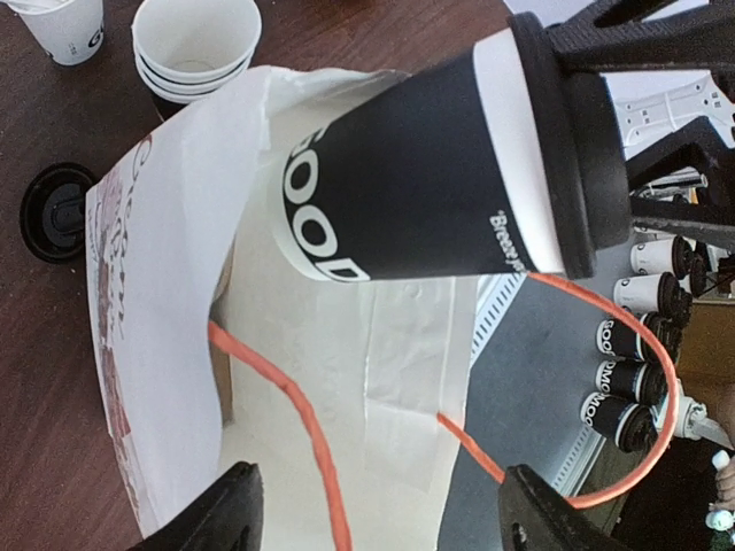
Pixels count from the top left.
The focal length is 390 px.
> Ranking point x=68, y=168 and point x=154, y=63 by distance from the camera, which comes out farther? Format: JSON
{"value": "point x=68, y=168"}
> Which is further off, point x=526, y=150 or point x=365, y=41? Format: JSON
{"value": "point x=365, y=41"}
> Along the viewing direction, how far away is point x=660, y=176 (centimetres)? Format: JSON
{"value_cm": 12.9}
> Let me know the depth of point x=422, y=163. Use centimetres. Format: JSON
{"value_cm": 9.9}
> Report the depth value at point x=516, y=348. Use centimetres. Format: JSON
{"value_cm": 52.4}
